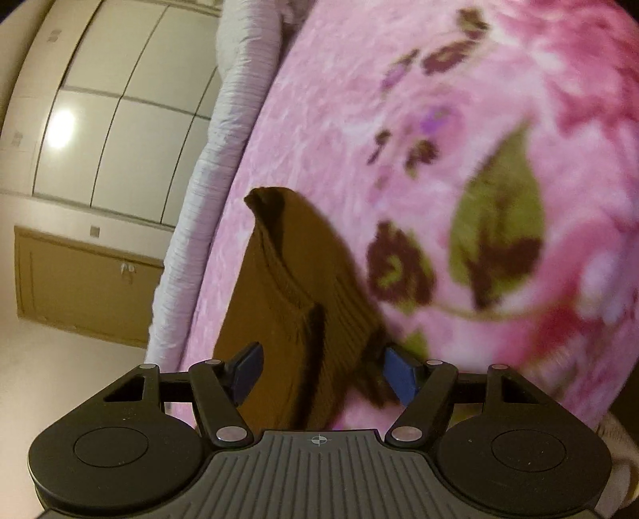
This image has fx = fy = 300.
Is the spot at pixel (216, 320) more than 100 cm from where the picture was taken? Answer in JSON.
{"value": false}
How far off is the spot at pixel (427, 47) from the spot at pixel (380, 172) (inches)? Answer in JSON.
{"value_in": 4.5}
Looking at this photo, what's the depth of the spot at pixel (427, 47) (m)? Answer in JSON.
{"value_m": 0.167}
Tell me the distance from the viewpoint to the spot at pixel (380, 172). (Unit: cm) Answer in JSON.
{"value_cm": 19.4}
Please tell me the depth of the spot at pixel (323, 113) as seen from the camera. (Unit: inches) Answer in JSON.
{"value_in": 13.0}
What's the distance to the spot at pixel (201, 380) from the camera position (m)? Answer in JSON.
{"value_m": 0.080}
